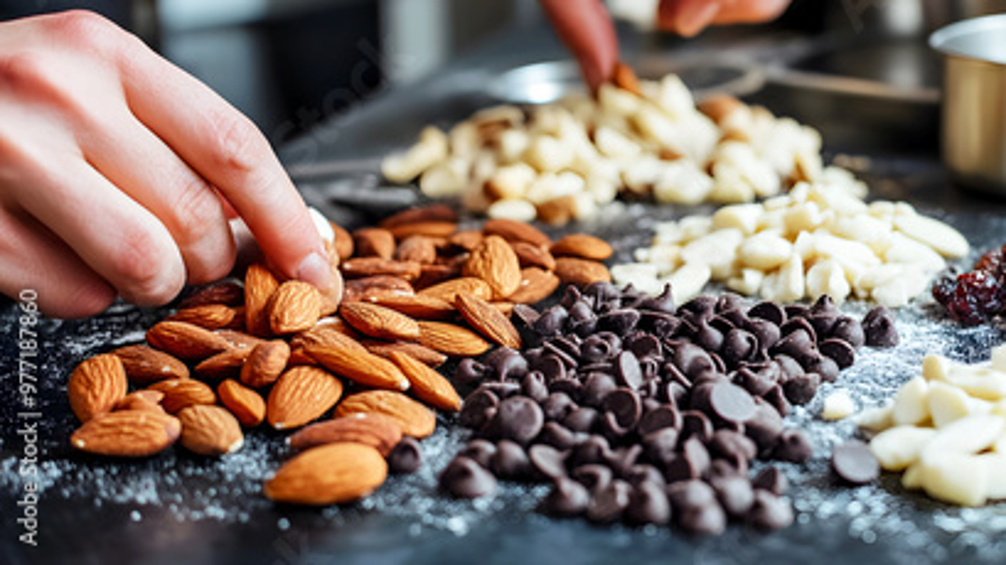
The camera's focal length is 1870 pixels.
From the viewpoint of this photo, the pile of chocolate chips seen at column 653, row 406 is 0.353 m away.
